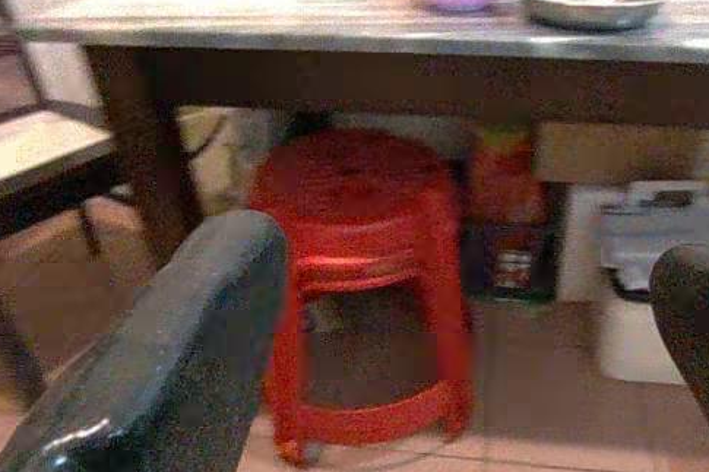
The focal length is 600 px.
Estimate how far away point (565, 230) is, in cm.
118.0
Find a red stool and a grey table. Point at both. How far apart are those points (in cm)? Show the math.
Red stool: at (361, 262), depth: about 78.0 cm
Grey table: at (410, 19), depth: about 60.8 cm
Gap across the image: about 27.1 cm
Depth gap = 78.0 - 60.8 = 17.2 cm
Distance = sqrt(gap across the image^2 + depth gap^2) = sqrt(27.1^2 + 17.2^2) = 32.1 cm
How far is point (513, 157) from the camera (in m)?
1.163
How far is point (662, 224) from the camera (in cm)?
107.0
